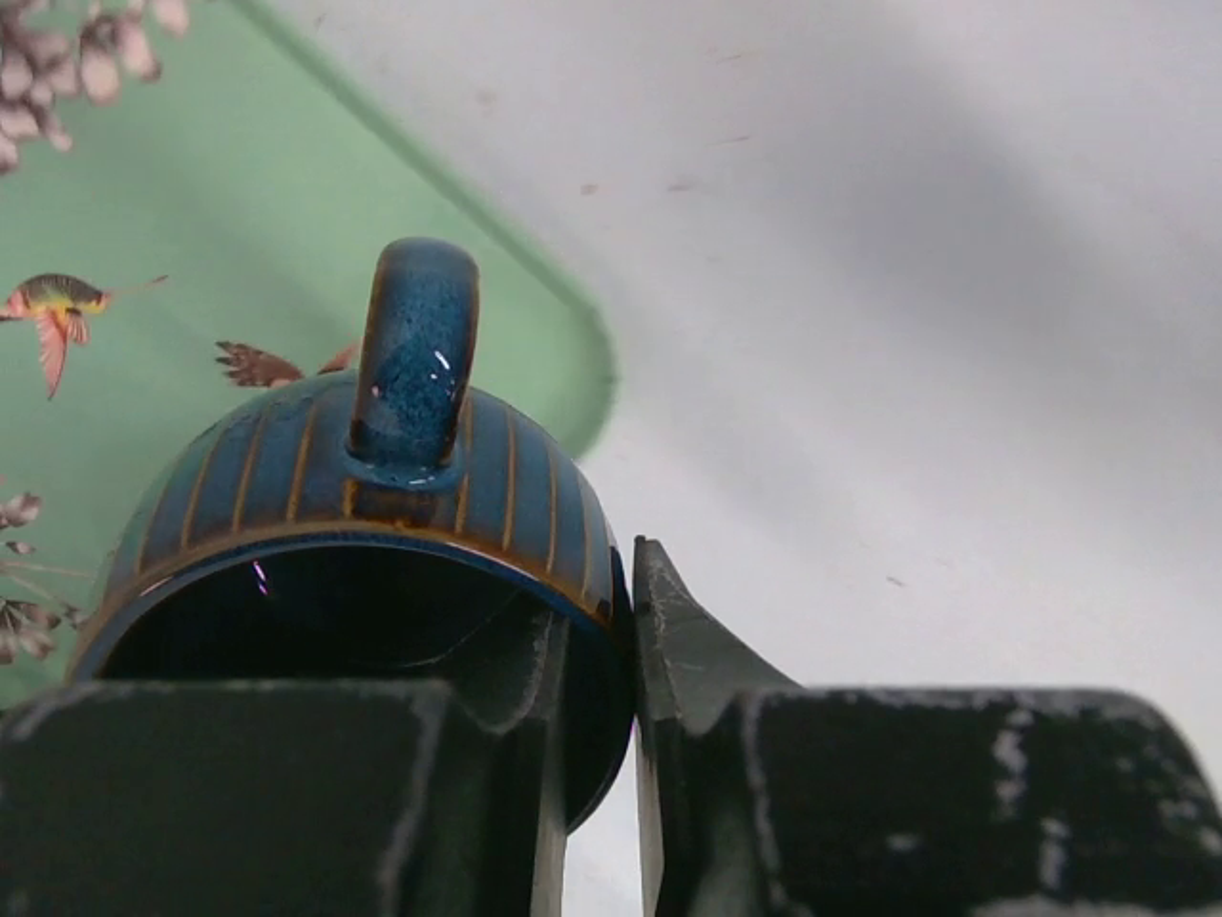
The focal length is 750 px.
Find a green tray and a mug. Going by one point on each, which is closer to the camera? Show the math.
Green tray: at (249, 180), depth: about 28.4 cm
Mug: at (363, 488), depth: about 9.6 cm
Comparison: 9.6 < 28.4
Answer: mug
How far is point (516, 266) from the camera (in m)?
0.291
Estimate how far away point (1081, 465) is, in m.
0.312
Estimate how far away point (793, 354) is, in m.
0.301
